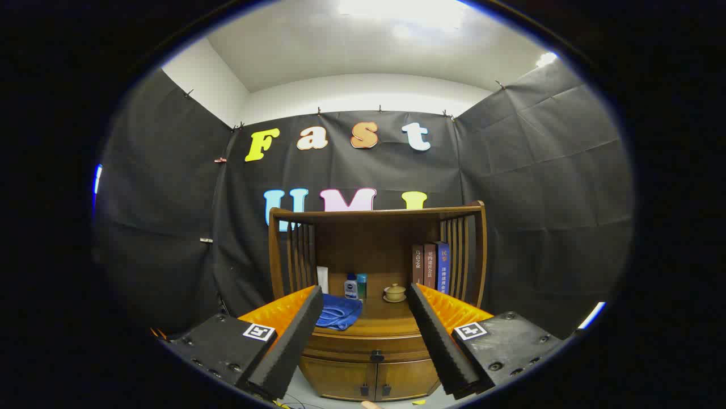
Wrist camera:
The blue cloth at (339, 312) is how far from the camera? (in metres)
about 0.457 meters
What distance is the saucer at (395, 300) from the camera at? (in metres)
about 0.619 meters
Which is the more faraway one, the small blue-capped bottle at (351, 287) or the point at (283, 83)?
the point at (283, 83)
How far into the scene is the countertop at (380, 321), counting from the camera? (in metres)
about 0.482 meters
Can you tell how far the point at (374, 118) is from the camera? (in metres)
about 1.310 meters
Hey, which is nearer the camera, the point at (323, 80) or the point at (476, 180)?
the point at (476, 180)
